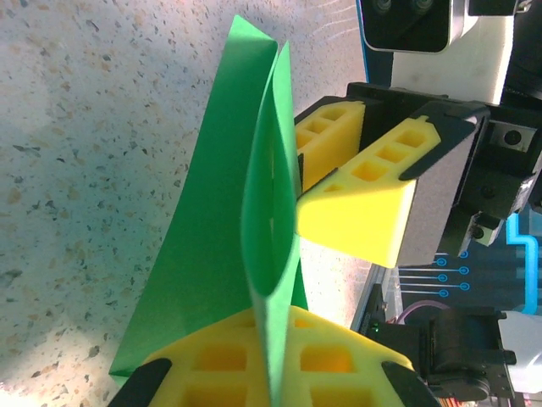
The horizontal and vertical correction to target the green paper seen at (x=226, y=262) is 0.016 m to the left and 0.008 m up.
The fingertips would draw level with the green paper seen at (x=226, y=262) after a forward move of 0.018 m.
